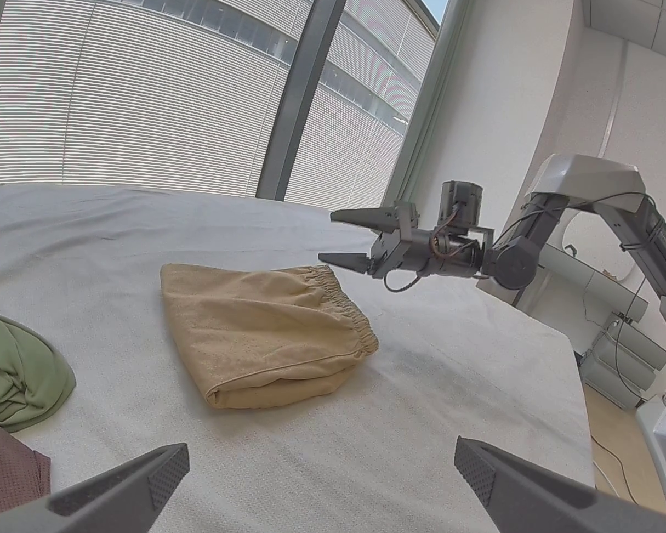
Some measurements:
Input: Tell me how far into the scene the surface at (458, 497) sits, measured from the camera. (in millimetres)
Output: The camera is separated from the surface at (458, 497) by 203 millimetres.
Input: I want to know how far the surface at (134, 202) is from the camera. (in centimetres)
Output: Looking through the camera, the surface at (134, 202) is about 71.0 centimetres away.
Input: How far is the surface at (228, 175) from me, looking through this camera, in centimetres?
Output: Seen from the camera, the surface at (228, 175) lies at a depth of 136.8 centimetres.
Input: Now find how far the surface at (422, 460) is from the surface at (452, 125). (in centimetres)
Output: Straight-line distance, the surface at (452, 125) to the surface at (422, 460): 222.3 centimetres.
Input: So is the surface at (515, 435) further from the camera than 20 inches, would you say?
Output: No.
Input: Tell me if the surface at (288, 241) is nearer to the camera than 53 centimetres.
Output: No.
